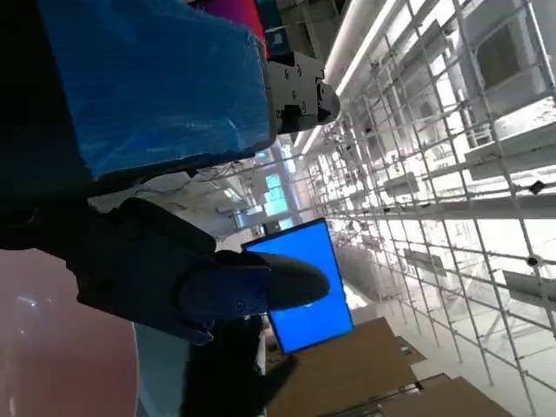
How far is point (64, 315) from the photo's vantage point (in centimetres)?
31.4

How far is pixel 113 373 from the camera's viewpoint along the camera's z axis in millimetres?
315

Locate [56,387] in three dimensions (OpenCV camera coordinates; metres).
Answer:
(-0.195, 0.157, 0.298)

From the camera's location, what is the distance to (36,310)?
30.2 centimetres

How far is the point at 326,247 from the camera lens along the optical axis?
1.230 metres

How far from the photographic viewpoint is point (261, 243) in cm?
117.7

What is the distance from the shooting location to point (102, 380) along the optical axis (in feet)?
1.018

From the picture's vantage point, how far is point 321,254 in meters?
1.231

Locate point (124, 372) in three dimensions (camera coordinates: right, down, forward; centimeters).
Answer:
(-14.2, 15.1, 31.5)

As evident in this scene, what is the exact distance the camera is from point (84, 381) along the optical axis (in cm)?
30.8

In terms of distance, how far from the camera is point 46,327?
308mm

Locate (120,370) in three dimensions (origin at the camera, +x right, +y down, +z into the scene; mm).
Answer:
(-147, 150, 317)
